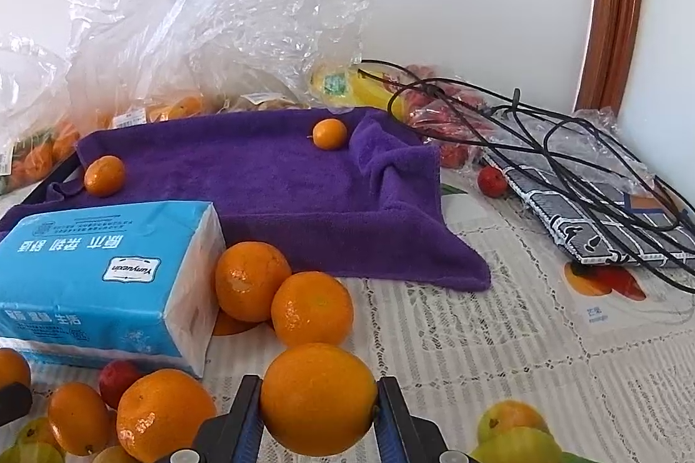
Side to side, the width of the orange at x=317, y=393 is about 1.2 in.
Comparing the red fruit at x=119, y=376 and the orange at x=317, y=393, the smaller distance from the camera belongs to the orange.
